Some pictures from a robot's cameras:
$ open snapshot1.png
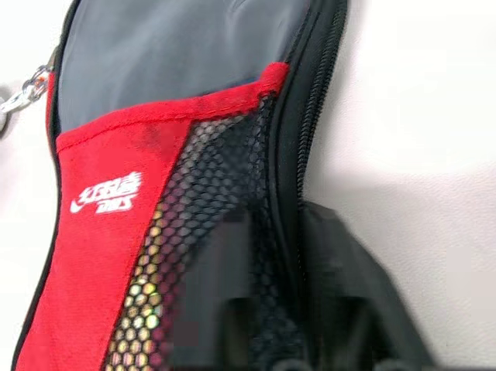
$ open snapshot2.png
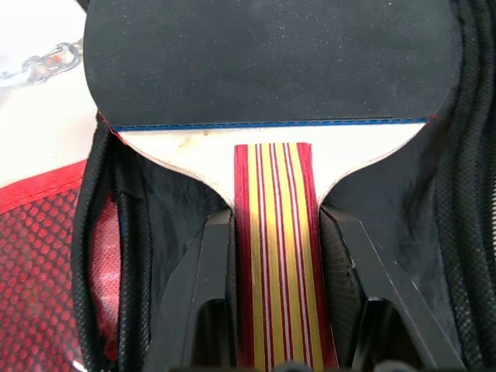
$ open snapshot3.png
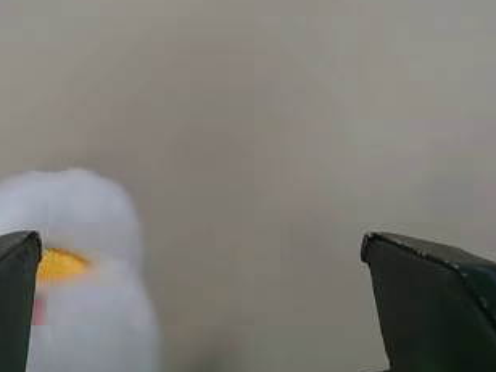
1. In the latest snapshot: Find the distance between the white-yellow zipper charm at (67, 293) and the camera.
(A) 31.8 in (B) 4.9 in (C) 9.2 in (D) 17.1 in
(B)
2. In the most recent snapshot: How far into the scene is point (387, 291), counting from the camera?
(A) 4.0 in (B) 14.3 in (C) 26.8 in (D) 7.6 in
(A)
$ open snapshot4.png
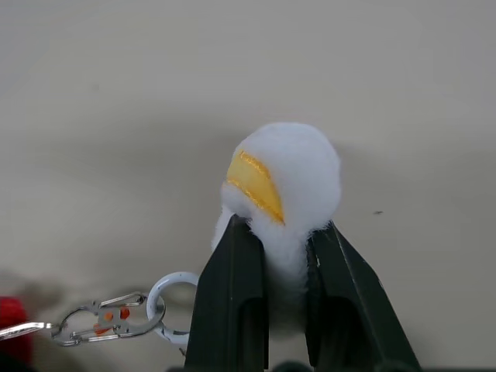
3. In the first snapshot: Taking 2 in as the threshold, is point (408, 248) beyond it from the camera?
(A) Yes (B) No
(A)
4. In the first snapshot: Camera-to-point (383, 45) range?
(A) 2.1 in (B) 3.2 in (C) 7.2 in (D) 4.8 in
(D)
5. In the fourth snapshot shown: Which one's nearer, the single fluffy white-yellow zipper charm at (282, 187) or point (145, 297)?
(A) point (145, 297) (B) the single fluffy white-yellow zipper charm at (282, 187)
(B)
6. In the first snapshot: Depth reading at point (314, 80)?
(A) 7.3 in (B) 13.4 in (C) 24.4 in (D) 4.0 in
(D)
